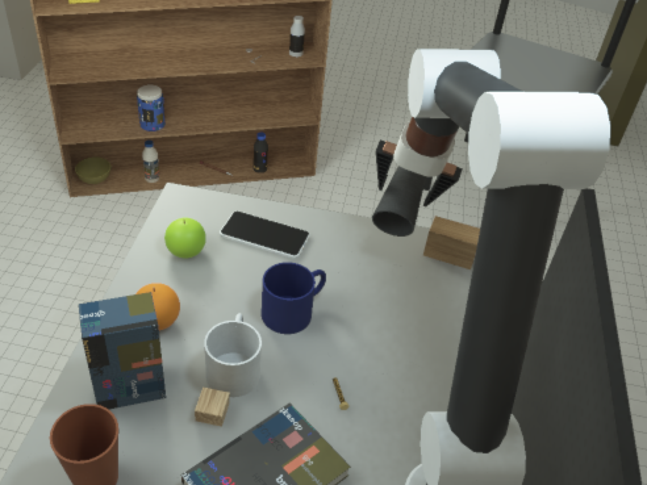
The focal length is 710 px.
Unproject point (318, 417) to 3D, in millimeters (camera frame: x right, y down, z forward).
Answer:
(-8, 256, 1045)

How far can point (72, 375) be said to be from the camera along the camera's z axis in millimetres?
1055

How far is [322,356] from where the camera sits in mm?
1128

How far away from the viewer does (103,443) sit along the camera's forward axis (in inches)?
36.75

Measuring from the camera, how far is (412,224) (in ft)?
3.826

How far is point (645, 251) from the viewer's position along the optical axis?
2.500m

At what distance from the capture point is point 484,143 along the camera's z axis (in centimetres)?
67.5

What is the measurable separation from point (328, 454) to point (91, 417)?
0.321 m

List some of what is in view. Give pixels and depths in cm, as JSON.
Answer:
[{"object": "box", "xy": [122, 350], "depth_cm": 94.1}, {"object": "cup", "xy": [87, 442], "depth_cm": 92.9}, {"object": "mug", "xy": [289, 285], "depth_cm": 119.4}, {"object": "block", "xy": [212, 406], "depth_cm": 100.8}]

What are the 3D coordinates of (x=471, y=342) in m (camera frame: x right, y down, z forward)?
(0.154, 0.105, 0.765)

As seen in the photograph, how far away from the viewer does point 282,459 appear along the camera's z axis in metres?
0.962

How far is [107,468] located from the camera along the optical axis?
0.874 meters

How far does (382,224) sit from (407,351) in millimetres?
217

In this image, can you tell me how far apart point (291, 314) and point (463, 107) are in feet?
1.532
